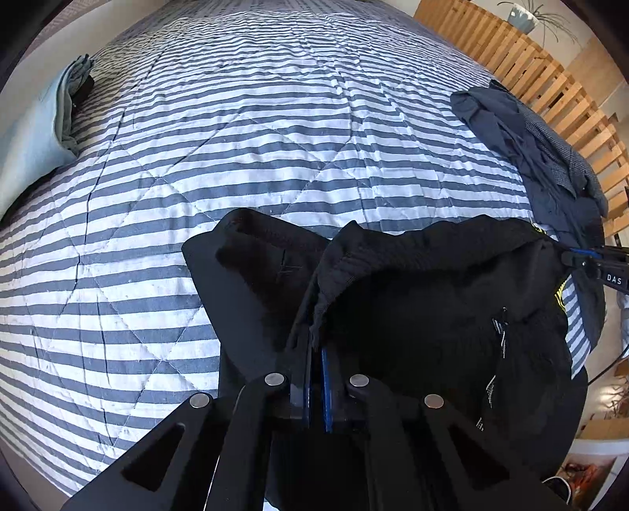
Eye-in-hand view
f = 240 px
Which is farther away in this picture, the surface at x=462, y=381 or the surface at x=339, y=133?
a) the surface at x=462, y=381
b) the surface at x=339, y=133
b
Tell me how far into the scene the surface at x=330, y=286 sits, measured from the camera.
a) 127 millimeters
b) 830 millimeters
c) 237 millimeters
d) 444 millimeters
a
how far away is the surface at x=273, y=353 from the camera in this shot
a) 68 millimeters
b) 128 millimeters
b
Would you say the surface at x=502, y=166 is behind the surface at x=133, y=232, depth-wise, from the camera's view?
a) No
b) Yes
b
